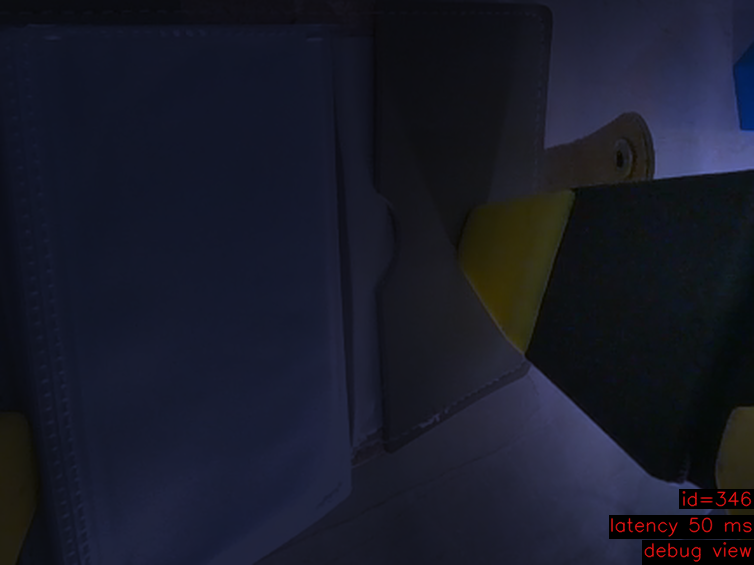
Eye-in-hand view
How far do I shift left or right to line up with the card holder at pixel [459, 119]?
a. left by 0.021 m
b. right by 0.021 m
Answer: b
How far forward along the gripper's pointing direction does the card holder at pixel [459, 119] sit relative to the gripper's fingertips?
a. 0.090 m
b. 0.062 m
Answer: a
